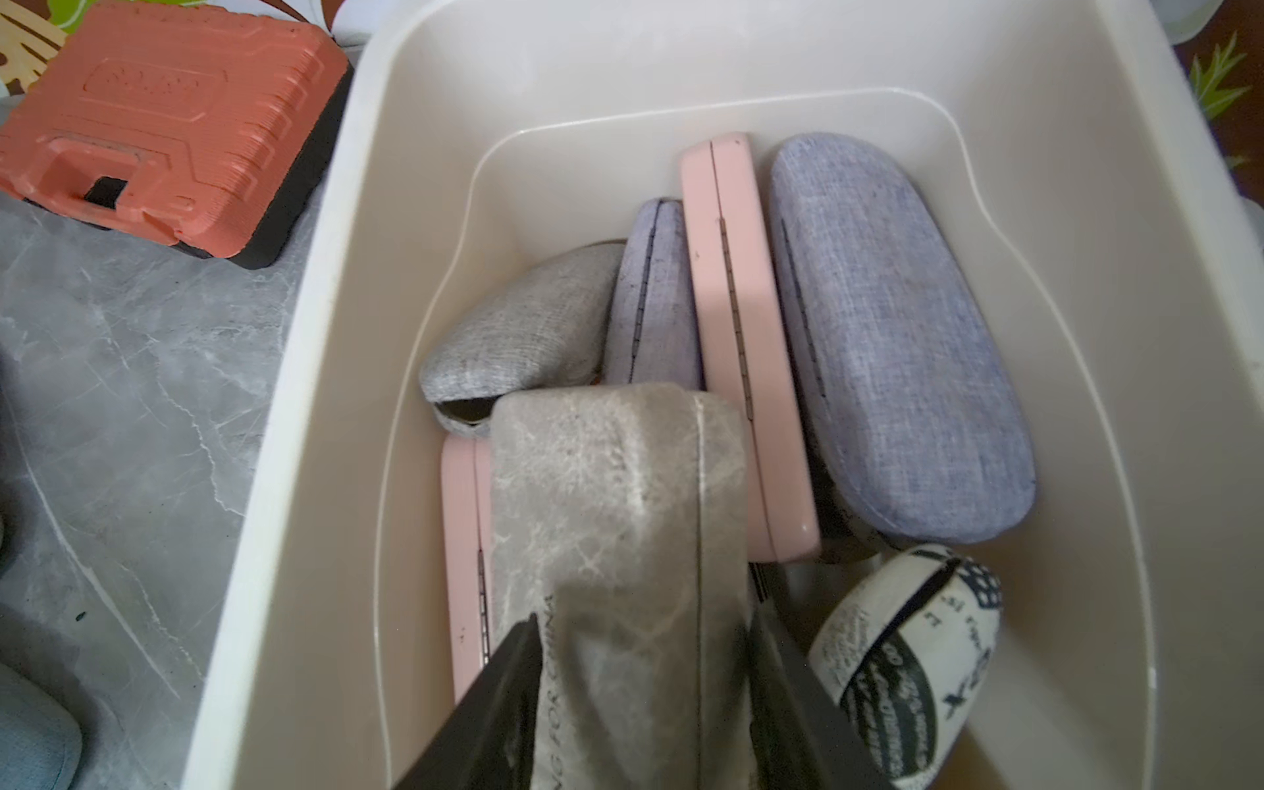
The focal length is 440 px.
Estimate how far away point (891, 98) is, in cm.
17.8
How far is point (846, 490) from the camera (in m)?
0.135
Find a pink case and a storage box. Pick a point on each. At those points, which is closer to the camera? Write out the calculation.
Pink case: pixel (735, 286), depth ~ 16.5 cm
Storage box: pixel (524, 113), depth ~ 19.0 cm
Compare the depths: 16.5 < 19.0
Closer: pink case
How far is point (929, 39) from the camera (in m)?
0.159
